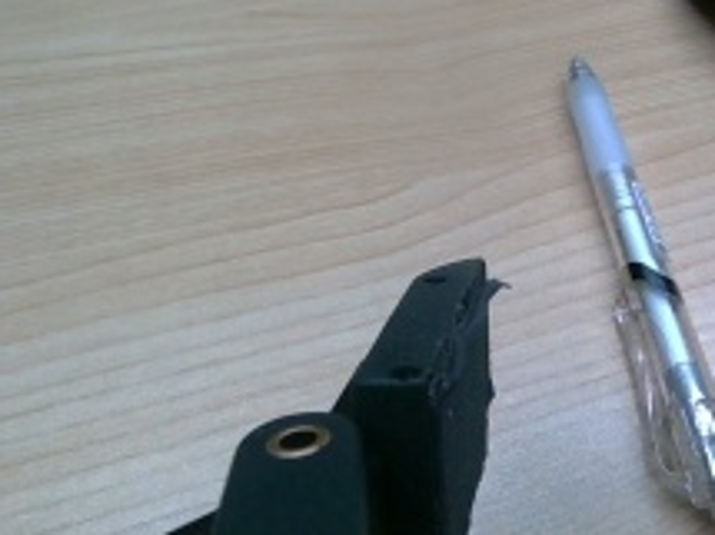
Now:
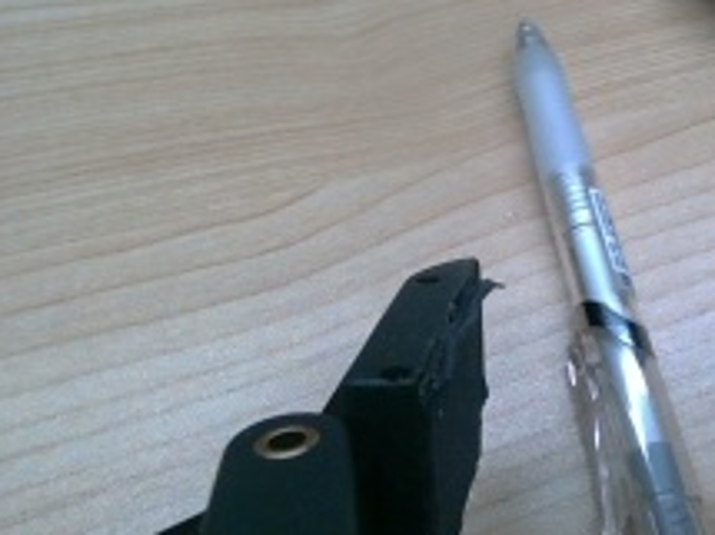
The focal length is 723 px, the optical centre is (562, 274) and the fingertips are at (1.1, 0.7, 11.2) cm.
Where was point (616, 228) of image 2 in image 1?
[653, 212]
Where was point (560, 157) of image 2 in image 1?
[607, 159]
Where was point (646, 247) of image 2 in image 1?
[676, 231]
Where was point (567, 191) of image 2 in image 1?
[613, 183]
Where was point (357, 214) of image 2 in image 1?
[446, 202]
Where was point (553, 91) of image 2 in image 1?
[601, 110]
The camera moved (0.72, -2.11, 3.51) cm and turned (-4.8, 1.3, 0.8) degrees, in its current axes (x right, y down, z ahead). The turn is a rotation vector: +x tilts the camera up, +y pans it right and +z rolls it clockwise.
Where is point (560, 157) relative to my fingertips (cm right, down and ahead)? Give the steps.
Match in image 1: (607, 159)
Lens distortion: small
Corrected for the turn = (607, 159) rotated by (4.8, -1.3, -0.8) degrees = (589, 96)
Shift in y = 96 - 157 = -61 px
Pixels from centre = 96 - 274 = -178 px
Depth = (focal length × move down - pixels from centre × move ahead) / shift = (723 × (-2.11) - (-178) × 3.51) / (-61) = (-1525.53 - (-624.78)) / (-61) = -900.75 / (-61) = 14.8 cm
Right of the camera = (x - centre x) × depth / focal length = (560 - 562) × 14.8 / 723 = 0.0 cm
Down from the camera = (y - centre y) × depth / focal length = (157 - 274) × 14.8 / 723 = -2.4 cm
Offset = (right, down, depth) - fingertips = (0.0, -2.4, 14.8) - (1.1, 0.7, 11.2) = (-1.1, -3.1, 3.6) cm
Would closing now pinch that exact spot? no
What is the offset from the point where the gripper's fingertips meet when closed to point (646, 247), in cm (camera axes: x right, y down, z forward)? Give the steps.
Match in image 1: (676, 231)
Lens distortion: small
Corrected for the turn = (676, 231) rotated by (4.8, -1.3, -0.8) degrees = (659, 169)
Shift in y = 169 - 247 = -78 px
Pixels from centre = 169 - 274 = -105 px
Depth = (focal length × move down - pixels from centre × move ahead) / shift = (723 × (-2.11) - (-105) × 3.51) / (-78) = (-1525.53 - (-368.55)) / (-78) = -1156.98 / (-78) = 14.8 cm
Right of the camera = (x - centre x) × depth / focal length = (646 - 562) × 14.8 / 723 = 1.7 cm
Down from the camera = (y - centre y) × depth / focal length = (247 - 274) × 14.8 / 723 = -0.6 cm
Offset = (right, down, depth) - fingertips = (1.7, -0.6, 14.8) - (1.1, 0.7, 11.2) = (0.6, -1.3, 3.6) cm
Would closing now pinch that exact spot? no
